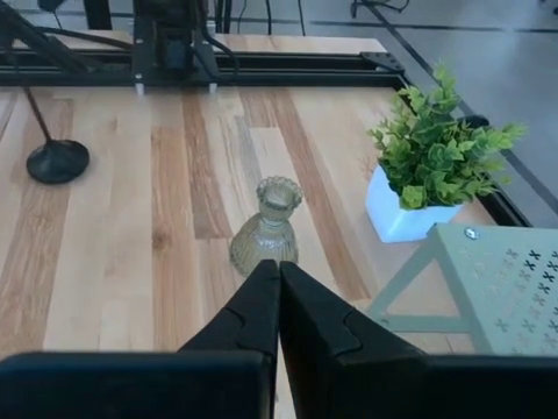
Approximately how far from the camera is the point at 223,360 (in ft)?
0.112

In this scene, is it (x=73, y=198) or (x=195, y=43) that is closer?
(x=73, y=198)

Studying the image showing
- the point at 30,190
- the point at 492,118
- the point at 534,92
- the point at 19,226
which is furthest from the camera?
the point at 534,92

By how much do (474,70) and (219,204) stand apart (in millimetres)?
2898

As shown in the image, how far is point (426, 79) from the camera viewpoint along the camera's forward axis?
2570mm

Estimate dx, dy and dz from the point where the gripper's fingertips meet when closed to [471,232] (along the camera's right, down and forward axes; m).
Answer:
(0.125, -0.004, 0.150)

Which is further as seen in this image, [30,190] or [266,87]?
[266,87]

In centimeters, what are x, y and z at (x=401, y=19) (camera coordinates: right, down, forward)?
(99.4, -155.7, 319.8)

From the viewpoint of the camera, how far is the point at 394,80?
2.128 ft

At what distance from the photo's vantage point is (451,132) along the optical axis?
1.099 feet

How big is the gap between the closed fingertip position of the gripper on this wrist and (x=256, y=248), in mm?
244

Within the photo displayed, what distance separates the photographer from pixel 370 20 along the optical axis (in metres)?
3.097

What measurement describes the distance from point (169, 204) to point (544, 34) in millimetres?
4049

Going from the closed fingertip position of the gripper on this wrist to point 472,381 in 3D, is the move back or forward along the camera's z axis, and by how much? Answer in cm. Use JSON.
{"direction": "back", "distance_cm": 7.4}

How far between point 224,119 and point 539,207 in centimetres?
185.8

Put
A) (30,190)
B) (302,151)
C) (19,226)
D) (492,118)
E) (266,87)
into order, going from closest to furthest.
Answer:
(19,226), (30,190), (302,151), (266,87), (492,118)

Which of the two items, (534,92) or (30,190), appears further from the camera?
(534,92)

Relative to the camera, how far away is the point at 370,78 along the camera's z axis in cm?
63.6

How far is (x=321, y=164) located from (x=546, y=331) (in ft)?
1.027

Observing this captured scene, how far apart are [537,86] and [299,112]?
283.5cm

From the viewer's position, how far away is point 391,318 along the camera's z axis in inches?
14.20

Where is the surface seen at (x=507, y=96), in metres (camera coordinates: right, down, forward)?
(1.458, -0.729, 2.574)

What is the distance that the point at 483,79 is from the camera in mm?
2679

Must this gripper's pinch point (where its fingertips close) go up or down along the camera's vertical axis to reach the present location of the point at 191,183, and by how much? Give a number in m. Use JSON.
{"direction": "up", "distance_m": 0.049}

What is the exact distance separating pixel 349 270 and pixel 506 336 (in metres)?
0.185

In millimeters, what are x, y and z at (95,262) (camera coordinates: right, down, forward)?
(-173, 50, 340)

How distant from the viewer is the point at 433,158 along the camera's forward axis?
0.333 meters
